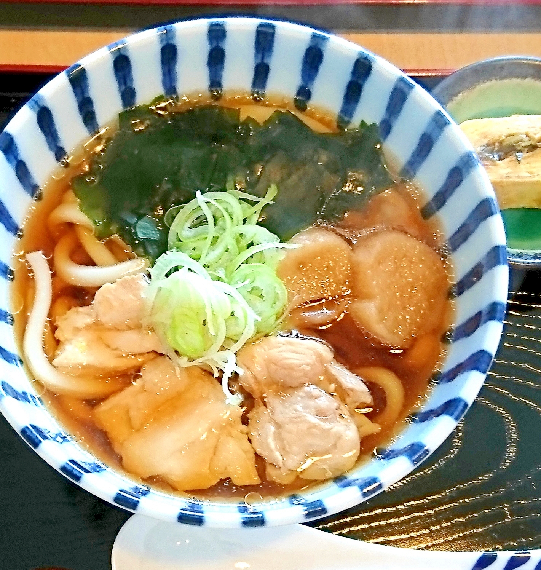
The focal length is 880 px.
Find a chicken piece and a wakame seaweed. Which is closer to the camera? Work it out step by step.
Chicken piece: at (179, 428), depth ≈ 31.1 cm
Wakame seaweed: at (217, 157), depth ≈ 35.5 cm
Compare the depths: 31.1 < 35.5
Answer: chicken piece
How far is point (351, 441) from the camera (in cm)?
30.6
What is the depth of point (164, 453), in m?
0.306
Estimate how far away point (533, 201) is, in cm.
37.1
